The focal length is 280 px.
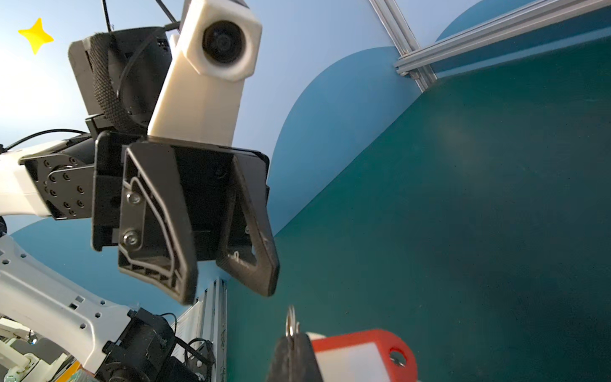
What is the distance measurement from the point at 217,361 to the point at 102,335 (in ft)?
0.623

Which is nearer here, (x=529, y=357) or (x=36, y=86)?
(x=529, y=357)

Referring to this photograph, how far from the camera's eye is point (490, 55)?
585 millimetres

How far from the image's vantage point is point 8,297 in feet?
0.989

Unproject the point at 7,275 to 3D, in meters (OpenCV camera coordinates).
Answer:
(-0.340, 0.090, 0.305)

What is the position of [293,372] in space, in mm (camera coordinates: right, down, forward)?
(-3, 44, 75)

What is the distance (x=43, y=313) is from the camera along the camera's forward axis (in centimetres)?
31.6

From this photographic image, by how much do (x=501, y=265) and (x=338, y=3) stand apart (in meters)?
0.646

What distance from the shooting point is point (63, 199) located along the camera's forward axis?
8.23 inches

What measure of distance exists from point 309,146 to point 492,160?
16.01 inches

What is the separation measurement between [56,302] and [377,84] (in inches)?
29.07

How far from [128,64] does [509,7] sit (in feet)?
1.994

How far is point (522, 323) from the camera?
0.768ft

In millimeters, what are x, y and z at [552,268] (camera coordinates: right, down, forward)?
(205, 60, 250)

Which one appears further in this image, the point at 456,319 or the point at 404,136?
the point at 404,136

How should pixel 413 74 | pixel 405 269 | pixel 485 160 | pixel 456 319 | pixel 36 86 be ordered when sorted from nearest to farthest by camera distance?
pixel 456 319 < pixel 405 269 < pixel 485 160 < pixel 36 86 < pixel 413 74

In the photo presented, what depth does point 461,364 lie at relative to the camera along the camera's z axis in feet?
0.787

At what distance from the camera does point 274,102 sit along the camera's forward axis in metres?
0.686

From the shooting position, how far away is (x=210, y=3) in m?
0.131

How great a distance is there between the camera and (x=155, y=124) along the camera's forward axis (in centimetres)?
15.5

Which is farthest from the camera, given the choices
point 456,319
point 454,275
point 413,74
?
point 413,74

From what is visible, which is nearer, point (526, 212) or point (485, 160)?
point (526, 212)

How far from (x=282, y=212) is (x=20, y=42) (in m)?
0.637
